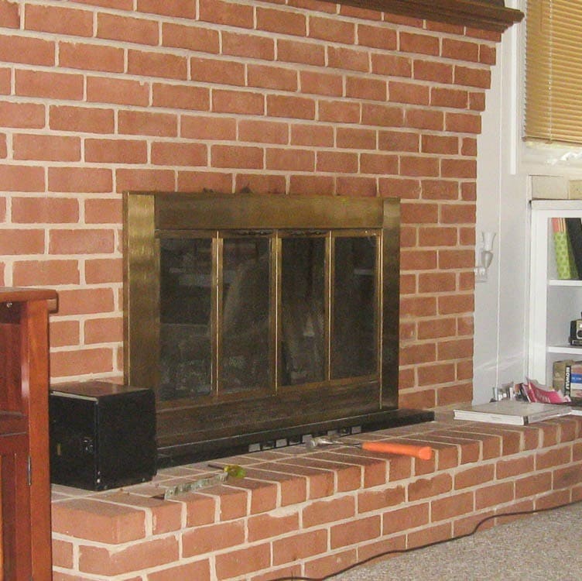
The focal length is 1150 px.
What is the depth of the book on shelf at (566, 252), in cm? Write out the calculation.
Opposite edges: (566, 218), (566, 280)
Physical span ~ 21.0 cm
Span in pixels = 280 - 218 = 62 px
Distance = focal length * physical span / span in pixels = 1150 * 21.0 / 62 = 389.5 cm
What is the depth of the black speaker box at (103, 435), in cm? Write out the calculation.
Opposite edges: (102, 380), (102, 490)
Physical span ~ 23.6 cm
Span in pixels = 490 - 380 = 110 px
Distance = focal length * physical span / span in pixels = 1150 * 23.6 / 110 = 246.7 cm
